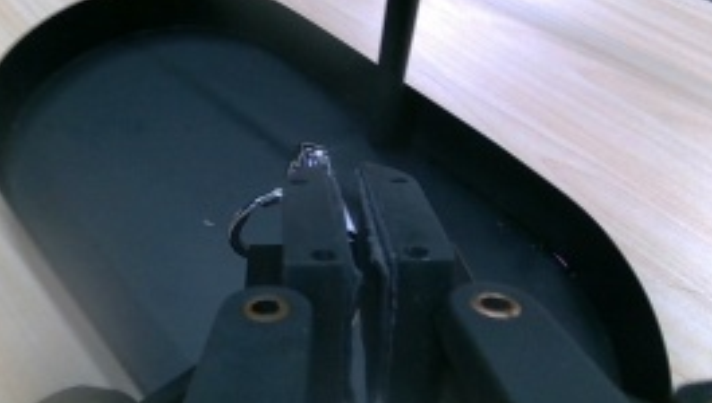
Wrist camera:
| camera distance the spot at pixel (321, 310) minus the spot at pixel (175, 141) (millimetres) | -183 |
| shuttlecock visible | no |
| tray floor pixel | (127, 167) |
